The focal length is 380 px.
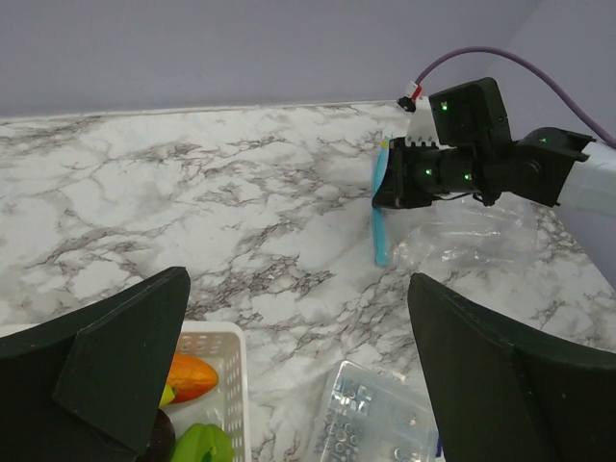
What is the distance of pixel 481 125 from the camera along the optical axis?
39.6 centimetres

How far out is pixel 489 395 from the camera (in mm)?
80

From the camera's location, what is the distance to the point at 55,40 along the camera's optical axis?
442mm

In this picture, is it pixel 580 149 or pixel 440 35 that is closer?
pixel 580 149

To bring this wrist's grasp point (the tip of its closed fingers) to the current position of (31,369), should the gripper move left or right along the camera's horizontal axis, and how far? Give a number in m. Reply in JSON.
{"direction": "left", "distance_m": 0.044}

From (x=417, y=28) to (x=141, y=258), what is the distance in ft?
1.975

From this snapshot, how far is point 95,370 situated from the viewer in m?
0.087

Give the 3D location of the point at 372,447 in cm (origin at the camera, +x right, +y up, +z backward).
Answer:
(6.9, -23.7, -41.9)

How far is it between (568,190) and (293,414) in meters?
0.363

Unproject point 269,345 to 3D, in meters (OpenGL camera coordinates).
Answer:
(-0.048, -0.130, -0.449)

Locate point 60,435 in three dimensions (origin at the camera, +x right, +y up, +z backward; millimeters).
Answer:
(-51, -40, -75)

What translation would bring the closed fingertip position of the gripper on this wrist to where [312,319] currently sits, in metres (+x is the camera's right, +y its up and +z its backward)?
(0.009, -0.088, -0.335)

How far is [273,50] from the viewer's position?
0.582 meters

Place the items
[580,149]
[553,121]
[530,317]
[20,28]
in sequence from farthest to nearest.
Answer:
[553,121], [530,317], [20,28], [580,149]

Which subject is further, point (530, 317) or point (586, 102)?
point (586, 102)

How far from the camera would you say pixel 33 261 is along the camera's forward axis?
0.410m

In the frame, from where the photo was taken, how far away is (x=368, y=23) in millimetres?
614

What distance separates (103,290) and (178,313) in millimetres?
336

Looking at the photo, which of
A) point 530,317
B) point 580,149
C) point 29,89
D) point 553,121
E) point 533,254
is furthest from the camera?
point 553,121

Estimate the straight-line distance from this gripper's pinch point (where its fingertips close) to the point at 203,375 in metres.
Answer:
0.260

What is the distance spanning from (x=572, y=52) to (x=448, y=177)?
52.7 centimetres

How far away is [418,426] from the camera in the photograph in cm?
44.8

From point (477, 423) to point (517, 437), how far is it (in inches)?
0.66

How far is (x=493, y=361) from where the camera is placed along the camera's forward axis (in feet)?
0.259

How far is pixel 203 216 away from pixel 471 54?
0.678 metres

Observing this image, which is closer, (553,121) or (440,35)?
(440,35)

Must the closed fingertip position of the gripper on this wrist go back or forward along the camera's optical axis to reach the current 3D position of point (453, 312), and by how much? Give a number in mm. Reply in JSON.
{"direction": "back", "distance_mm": 48}
